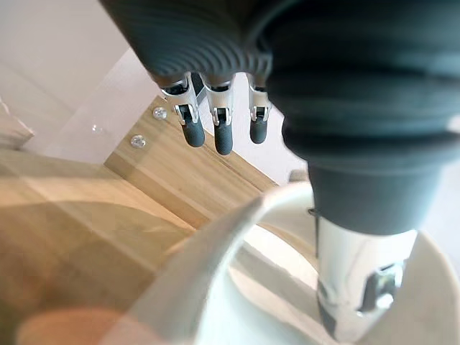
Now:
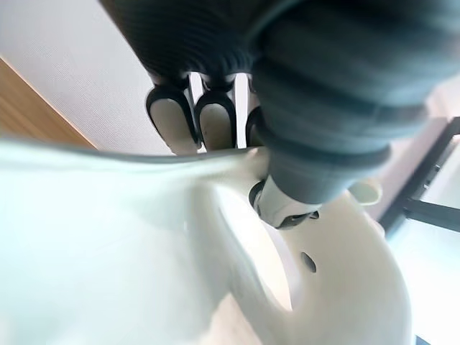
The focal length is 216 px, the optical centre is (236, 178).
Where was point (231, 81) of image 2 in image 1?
on the gripper
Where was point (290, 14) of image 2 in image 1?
on the gripper
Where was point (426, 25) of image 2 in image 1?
on the gripper
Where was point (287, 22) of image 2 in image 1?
on the gripper
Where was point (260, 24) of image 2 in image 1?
on the gripper
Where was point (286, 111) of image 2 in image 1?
on the gripper
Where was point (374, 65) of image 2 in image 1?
on the gripper
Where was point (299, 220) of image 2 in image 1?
on the gripper
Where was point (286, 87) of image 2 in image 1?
on the gripper
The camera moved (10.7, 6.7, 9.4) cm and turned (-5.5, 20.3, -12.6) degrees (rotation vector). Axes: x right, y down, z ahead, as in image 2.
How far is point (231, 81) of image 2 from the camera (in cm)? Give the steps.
In image 1: it moves with the camera, so can't triangulate
Depth ≈ 7.9 cm
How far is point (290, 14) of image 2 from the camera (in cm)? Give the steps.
In image 1: it moves with the camera, so can't triangulate
Depth ≈ 4.8 cm
